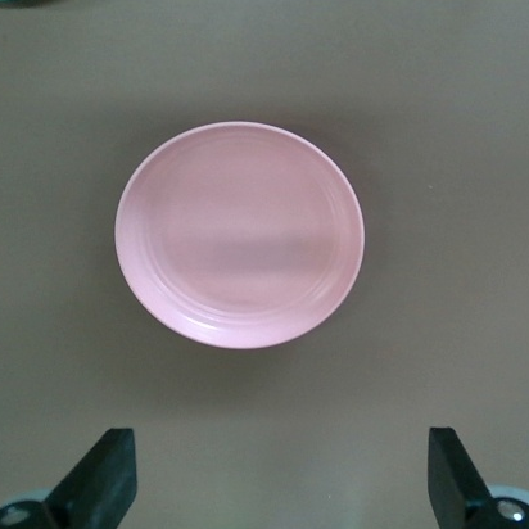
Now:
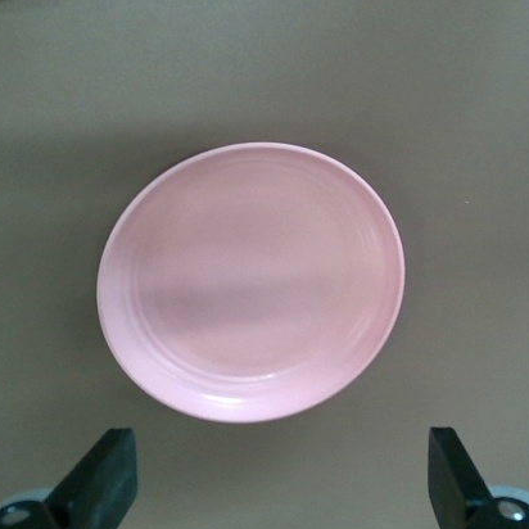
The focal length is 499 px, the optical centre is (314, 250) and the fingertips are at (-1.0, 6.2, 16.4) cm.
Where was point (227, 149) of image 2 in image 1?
[220, 125]
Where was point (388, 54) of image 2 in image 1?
[364, 55]
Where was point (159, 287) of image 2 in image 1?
[166, 231]
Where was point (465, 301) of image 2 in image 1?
[425, 276]
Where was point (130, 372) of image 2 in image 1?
[139, 297]
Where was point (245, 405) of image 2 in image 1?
[229, 334]
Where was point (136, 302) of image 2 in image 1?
[147, 241]
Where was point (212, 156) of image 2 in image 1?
[208, 129]
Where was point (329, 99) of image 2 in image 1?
[311, 90]
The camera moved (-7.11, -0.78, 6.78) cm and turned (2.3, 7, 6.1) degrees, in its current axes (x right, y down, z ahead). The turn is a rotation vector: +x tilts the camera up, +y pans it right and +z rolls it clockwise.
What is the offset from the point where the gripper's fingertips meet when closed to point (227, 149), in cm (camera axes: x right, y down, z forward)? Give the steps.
Same point in image 1: (220, 125)
Lens distortion: small
With the camera's turn undone = (220, 125) rotated by (-2.3, -7, -6.1) degrees = (144, 157)
Parallax in x = 144 − 227 = -83 px
Pixels from centre = 144 − 314 = -170 px
Depth = (focal length × move right − pixels from centre × move ahead) / parallax = (499 × (-7.11) − (-170) × 6.78) / (-83) = (-3547.89 − (-1152.6)) / (-83) = -2395.29 / (-83) = 28.9 cm
Right of the camera = (x − centre x) × depth / focal length = (227 − 314) × 28.9 / 499 = -5.0 cm
Down from the camera = (y − centre y) × depth / focal length = (149 − 250) × 28.9 / 499 = -5.8 cm
From the fingertips = (right, down, depth) − fingertips = (-5.0, -5.8, 28.9) − (-1.0, 6.2, 16.4) = (-4.0, -12.0, 12.5) cm
Would closing now pinch that exact spot? no
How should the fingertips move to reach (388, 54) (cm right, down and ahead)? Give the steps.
Same point in image 1: (364, 55)
Lens distortion: small
With the camera's turn undone = (364, 55) rotated by (-2.3, -7, -6.1) degrees = (283, 77)
Parallax in x = 283 − 388 = -105 px
Pixels from centre = 283 − 314 = -31 px
Depth = (focal length × move right − pixels from centre × move ahead) / parallax = (499 × (-7.11) − (-31) × 6.78) / (-105) = (-3547.89 − (-210.18)) / (-105) = -3337.71 / (-105) = 31.8 cm
Right of the camera = (x − centre x) × depth / focal length = (388 − 314) × 31.8 / 499 = 4.7 cm
Down from the camera = (y − centre y) × depth / focal length = (54 − 250) × 31.8 / 499 = -12.5 cm
From the fingertips = (right, down, depth) − fingertips = (4.7, -12.5, 31.8) − (-1.0, 6.2, 16.4) = (5.7, -18.7, 15.4) cm
Would closing now pinch that exact spot? no
